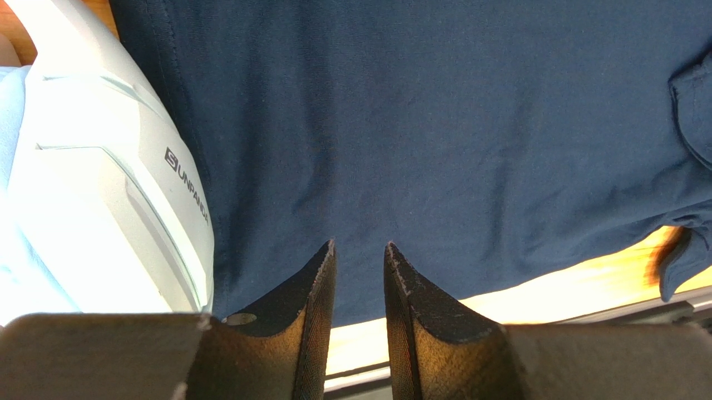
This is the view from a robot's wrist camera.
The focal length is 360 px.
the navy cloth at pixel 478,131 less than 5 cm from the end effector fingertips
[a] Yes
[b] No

b

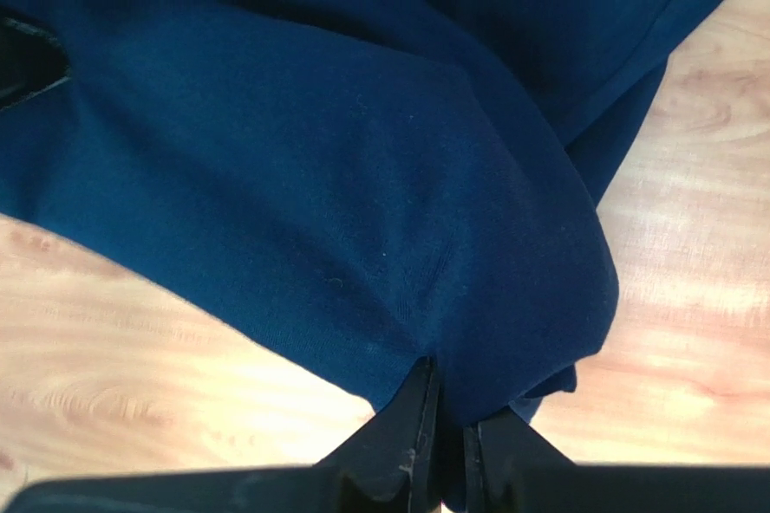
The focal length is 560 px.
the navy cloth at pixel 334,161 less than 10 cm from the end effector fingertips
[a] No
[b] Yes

b

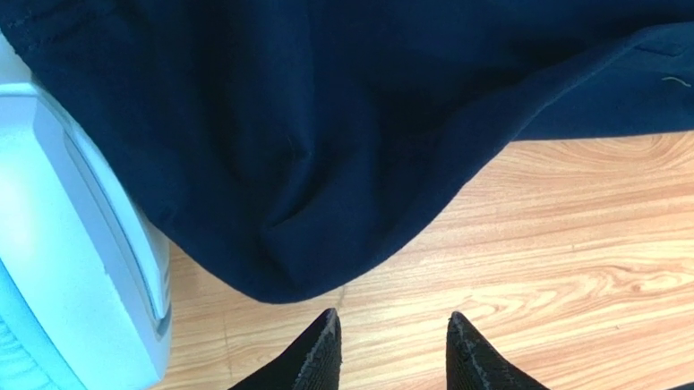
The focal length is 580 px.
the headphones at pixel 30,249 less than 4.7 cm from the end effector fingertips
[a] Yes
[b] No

b

